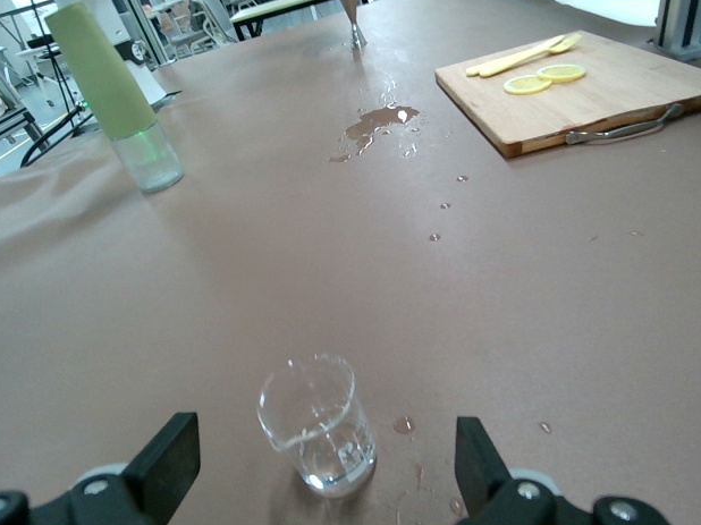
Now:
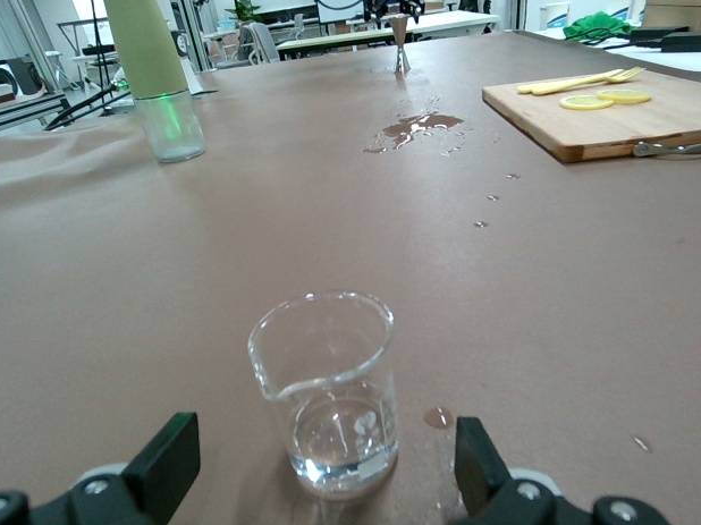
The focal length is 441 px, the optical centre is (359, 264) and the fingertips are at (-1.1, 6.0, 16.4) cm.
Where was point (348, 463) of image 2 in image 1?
[340, 472]
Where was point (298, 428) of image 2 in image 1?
[303, 456]
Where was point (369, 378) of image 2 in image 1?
[345, 418]
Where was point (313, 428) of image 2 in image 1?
[314, 449]
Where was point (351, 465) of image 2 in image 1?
[342, 473]
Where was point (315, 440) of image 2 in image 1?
[317, 457]
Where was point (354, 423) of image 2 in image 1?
[338, 451]
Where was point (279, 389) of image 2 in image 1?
[284, 441]
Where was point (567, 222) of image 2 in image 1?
[506, 227]
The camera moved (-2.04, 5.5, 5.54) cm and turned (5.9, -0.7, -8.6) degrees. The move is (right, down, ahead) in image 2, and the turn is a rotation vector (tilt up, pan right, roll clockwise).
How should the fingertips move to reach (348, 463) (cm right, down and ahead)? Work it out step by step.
Same point in image 1: (340, 472)
Lens distortion: small
With the camera's turn undone = (340, 472) rotated by (-5.9, 0.7, 8.6) degrees = (308, 525)
Disparity in y = 525 - 463 = 62 px
Pixels from centre = 525 - 264 = 261 px
Depth = (focal length * move down - pixels from centre * move ahead) / disparity = (441 * 5.5 - 261 * 5.54) / 62 = (2425.5 - 1445.94) / 62 = 979.56 / 62 = 15.8 cm
Right of the camera = (x - centre x) * depth / focal length = (348 - 359) * 15.8 / 441 = -0.4 cm
Down from the camera = (y - centre y) * depth / focal length = (463 - 264) * 15.8 / 441 = 7.1 cm
Offset = (right, down, depth) - fingertips = (-0.4, 7.1, 15.8) - (-1.1, 6.0, 16.4) = (0.7, 1.1, -0.6) cm
Between the fingers? maybe
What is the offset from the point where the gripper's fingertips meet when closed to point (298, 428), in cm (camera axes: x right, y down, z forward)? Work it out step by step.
Same point in image 1: (303, 456)
Lens distortion: small
With the camera's turn undone = (303, 456) rotated by (-5.9, 0.7, 8.6) degrees = (273, 501)
Disparity in y = 501 - 428 = 73 px
Pixels from centre = 501 - 264 = 237 px
Depth = (focal length * move down - pixels from centre * move ahead) / disparity = (441 * 5.5 - 237 * 5.54) / 73 = (2425.5 - 1312.98) / 73 = 1112.52 / 73 = 15.2 cm
Right of the camera = (x - centre x) * depth / focal length = (298 - 359) * 15.2 / 441 = -2.1 cm
Down from the camera = (y - centre y) * depth / focal length = (428 - 264) * 15.2 / 441 = 5.7 cm
Offset = (right, down, depth) - fingertips = (-2.1, 5.7, 15.2) - (-1.1, 6.0, 16.4) = (-1.0, -0.3, -1.2) cm
Between the fingers? yes
